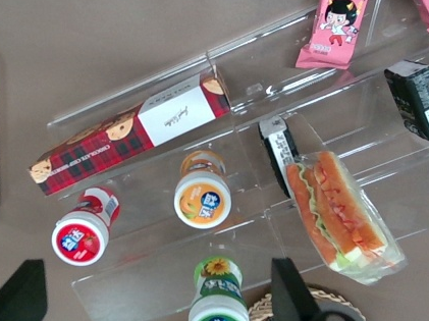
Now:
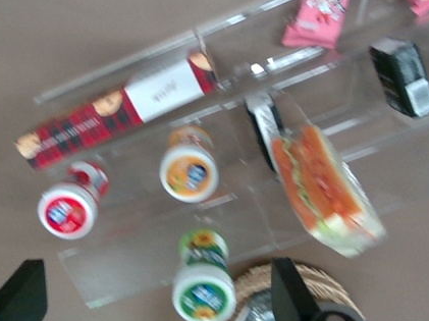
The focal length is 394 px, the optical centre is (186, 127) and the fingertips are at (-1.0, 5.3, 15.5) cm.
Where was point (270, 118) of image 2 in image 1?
[284, 143]
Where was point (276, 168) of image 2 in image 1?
[291, 195]
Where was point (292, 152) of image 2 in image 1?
[308, 178]
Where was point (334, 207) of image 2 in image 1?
[351, 236]
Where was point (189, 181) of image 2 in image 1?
[202, 209]
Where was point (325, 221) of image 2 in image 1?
[342, 252]
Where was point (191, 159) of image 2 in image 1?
[204, 186]
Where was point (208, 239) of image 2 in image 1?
[222, 268]
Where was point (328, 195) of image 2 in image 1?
[345, 223]
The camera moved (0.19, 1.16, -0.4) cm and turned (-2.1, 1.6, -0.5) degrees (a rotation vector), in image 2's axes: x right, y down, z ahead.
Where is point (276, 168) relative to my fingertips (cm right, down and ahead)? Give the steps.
In image 1: (291, 195)
Lens distortion: small
Corrected for the turn = (291, 195) rotated by (2.1, -1.6, 0.5) degrees = (278, 181)
Shift in y = 181 − 168 = 13 px
Pixels from centre = 181 − 127 = 54 px
Depth = (focal length × move down − pixels from centre × move ahead) / shift = (394 × 1.16 − 54 × (-0.4)) / 13 = (457.04 − (-21.6)) / 13 = 478.64 / 13 = 36.8 cm
Right of the camera = (x − centre x) × depth / focal length = (276 − 186) × 36.8 / 394 = 8.4 cm
Down from the camera = (y − centre y) × depth / focal length = (168 − 127) × 36.8 / 394 = 3.8 cm
From the fingertips = (right, down, depth) − fingertips = (8.4, 3.8, 36.8) − (-1.0, 5.3, 15.5) = (9.4, -1.5, 21.3) cm
If I closed now, would that point be between the fingertips? no
